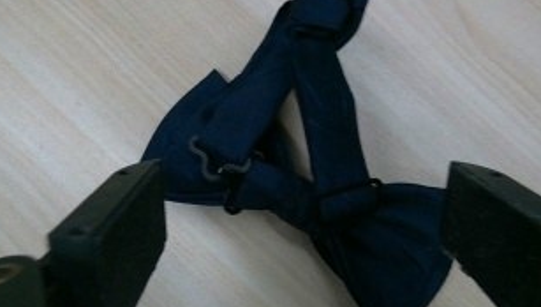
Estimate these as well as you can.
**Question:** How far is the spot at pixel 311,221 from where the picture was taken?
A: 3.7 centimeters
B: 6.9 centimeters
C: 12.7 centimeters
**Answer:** C

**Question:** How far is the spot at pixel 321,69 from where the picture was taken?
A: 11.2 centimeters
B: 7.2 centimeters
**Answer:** A

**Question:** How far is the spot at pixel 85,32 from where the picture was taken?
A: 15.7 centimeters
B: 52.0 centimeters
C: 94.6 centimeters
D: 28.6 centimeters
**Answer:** A

